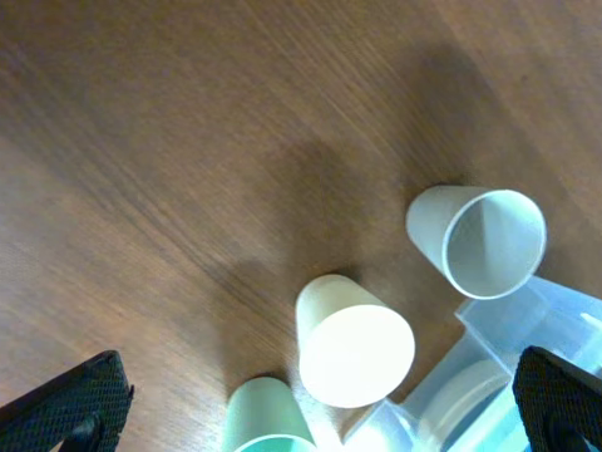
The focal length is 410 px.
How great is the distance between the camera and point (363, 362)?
268 mm

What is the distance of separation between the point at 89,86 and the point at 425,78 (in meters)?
0.242

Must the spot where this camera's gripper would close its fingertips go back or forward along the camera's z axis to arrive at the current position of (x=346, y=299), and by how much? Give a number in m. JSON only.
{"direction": "forward", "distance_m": 0.178}

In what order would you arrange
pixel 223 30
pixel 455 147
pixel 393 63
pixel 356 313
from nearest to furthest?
pixel 356 313
pixel 223 30
pixel 393 63
pixel 455 147

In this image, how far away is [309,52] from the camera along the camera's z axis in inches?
11.61

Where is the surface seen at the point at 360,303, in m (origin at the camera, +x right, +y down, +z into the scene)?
(0.039, 0.050, 0.263)

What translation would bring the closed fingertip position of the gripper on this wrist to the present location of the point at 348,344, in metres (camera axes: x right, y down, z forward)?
(0.026, 0.043, 0.168)

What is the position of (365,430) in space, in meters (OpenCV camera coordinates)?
(0.062, 0.195, 0.384)

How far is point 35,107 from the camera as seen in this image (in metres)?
0.275

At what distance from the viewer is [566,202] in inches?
14.33

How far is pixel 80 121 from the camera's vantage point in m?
0.282

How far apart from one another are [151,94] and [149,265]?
124 mm

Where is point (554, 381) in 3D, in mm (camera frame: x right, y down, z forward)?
(51, 31, 78)

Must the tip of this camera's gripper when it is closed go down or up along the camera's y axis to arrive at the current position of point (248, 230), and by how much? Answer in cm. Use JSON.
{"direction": "up", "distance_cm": 3.1}

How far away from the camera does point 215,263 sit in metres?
0.322

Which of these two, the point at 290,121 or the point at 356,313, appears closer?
the point at 356,313

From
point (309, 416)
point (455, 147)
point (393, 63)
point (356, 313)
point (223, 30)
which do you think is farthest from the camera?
point (309, 416)

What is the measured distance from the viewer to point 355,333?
0.262m

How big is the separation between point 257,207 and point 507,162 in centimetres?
21.8

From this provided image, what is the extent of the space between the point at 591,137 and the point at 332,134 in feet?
0.795

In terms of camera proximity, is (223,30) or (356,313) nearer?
(356,313)

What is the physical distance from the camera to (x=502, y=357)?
344 millimetres

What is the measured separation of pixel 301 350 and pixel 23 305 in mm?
207

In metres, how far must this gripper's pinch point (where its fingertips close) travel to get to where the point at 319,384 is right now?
0.186

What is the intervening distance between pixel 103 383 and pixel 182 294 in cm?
24.2

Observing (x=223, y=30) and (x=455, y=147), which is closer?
(x=223, y=30)

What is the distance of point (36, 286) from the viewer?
30.4 centimetres
